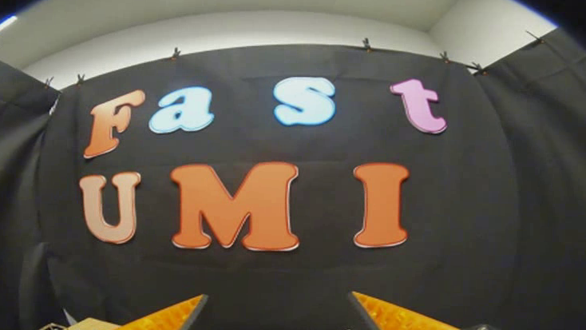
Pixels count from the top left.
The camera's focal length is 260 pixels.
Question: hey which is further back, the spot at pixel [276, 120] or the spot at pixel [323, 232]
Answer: The spot at pixel [276, 120] is the farther one.

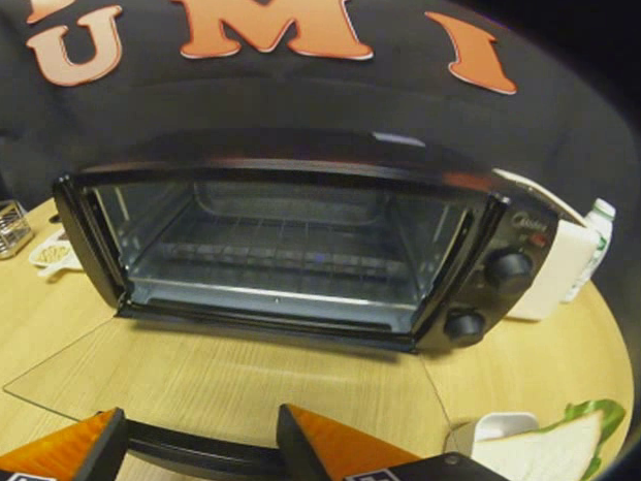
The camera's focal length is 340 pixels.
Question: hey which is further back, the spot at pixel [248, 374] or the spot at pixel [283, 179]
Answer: The spot at pixel [248, 374] is the farther one.

